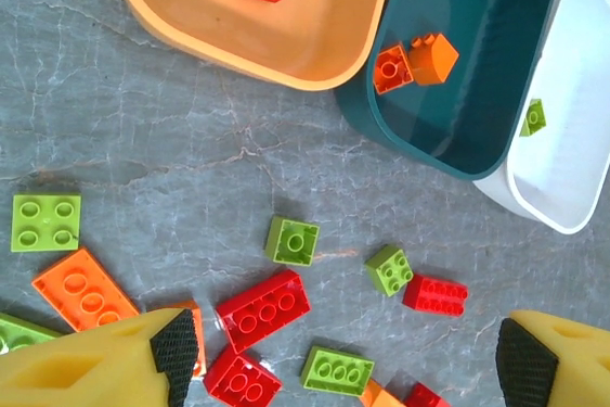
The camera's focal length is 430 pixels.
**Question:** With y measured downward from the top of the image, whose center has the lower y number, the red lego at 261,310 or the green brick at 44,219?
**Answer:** the green brick

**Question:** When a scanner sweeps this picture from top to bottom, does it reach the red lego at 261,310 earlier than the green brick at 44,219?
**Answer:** no

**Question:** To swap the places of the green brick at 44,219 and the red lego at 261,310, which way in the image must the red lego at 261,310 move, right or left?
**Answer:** left

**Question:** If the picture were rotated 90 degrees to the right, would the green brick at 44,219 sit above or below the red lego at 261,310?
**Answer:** above

